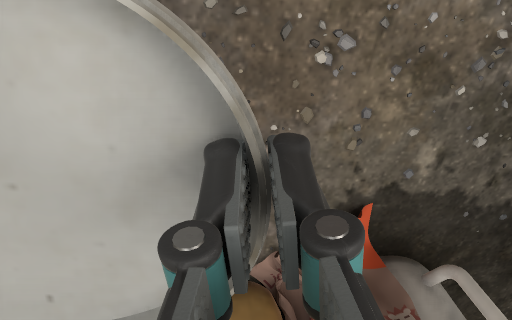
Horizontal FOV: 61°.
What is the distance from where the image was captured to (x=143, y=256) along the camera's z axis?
0.173 metres

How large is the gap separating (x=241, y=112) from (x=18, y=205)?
0.095m

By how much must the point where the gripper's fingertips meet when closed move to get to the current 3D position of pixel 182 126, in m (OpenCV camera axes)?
(-0.025, -0.021, 0.005)

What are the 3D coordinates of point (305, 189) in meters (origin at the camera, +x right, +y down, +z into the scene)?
(0.013, 0.008, 0.115)

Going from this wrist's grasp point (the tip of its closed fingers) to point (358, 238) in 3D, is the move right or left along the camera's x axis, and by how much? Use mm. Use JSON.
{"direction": "right", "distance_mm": 21}

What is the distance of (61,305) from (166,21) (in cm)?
14.0

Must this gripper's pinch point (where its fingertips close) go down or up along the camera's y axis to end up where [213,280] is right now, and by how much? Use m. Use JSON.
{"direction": "down", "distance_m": 0.018}

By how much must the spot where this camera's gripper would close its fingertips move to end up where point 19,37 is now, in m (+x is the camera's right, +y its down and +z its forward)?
(-0.069, -0.045, -0.011)

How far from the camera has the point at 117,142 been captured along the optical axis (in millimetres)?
144

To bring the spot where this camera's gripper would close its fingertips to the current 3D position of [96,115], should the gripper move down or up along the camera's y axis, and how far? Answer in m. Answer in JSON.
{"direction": "up", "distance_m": 0.024}

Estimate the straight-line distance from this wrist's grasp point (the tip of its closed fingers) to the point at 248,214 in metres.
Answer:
0.008

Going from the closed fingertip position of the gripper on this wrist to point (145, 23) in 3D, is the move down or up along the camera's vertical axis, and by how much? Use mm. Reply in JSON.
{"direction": "up", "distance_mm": 48}

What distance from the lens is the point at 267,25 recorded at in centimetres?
33.9

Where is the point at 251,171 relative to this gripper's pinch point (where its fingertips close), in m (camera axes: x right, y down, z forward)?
(-0.003, -0.006, 0.009)

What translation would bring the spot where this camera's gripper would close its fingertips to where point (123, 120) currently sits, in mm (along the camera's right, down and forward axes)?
(-44, -23, 4)

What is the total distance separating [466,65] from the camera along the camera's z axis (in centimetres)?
38.8

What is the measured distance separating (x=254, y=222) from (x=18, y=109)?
84 mm

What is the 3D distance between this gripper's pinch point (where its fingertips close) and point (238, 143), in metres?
0.017

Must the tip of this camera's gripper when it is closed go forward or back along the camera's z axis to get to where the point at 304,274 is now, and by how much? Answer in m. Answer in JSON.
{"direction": "back", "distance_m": 0.031}

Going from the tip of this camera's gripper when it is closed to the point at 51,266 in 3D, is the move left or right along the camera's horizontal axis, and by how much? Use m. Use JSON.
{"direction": "left", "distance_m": 0.083}
